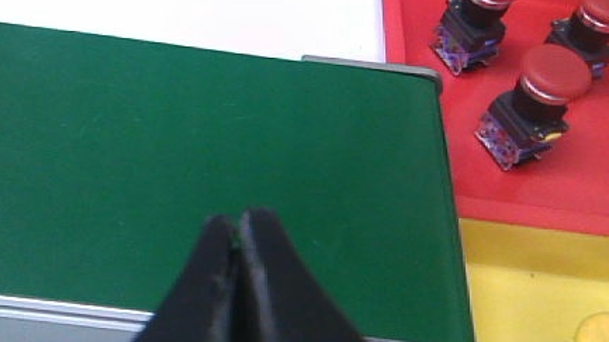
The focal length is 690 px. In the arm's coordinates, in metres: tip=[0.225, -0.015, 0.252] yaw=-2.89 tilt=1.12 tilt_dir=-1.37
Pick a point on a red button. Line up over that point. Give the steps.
Red button: at (608, 2)
Going straight down, the gripper lands: below the picture
Gap right in the picture ≈ 0.235 m
Gap up in the picture ≈ 0.265 m
Picture right, in the arm's axes = (cos(yaw), sin(yaw)) = (cos(-2.89), sin(-2.89)) = (-0.969, -0.249)
Picture up, in the arm's axes = (-sin(yaw), cos(yaw)) = (0.249, -0.969)
Move = gap right × picture right + gap up × picture up = 0.235 × (-0.969, -0.249) + 0.265 × (0.249, -0.969) = (-0.162, -0.315) m
Goal = tip + move = (0.225, -0.015) + (-0.162, -0.315) = (0.063, -0.330) m
Distance to move = √((-0.162)² + (-0.315)²) = 0.354 m
Lined up before the move (within 0.02 m)? 0.354 ≥ 0.02, so no
